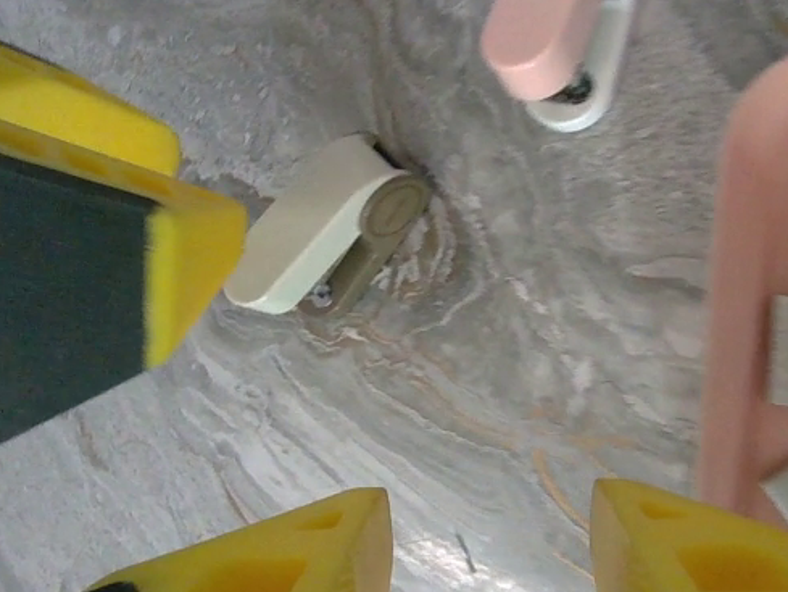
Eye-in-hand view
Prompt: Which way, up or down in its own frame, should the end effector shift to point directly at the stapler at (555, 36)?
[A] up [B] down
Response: A

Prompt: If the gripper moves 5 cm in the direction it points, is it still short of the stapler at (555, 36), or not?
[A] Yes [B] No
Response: A

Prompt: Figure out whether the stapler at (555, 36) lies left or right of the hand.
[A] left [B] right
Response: B

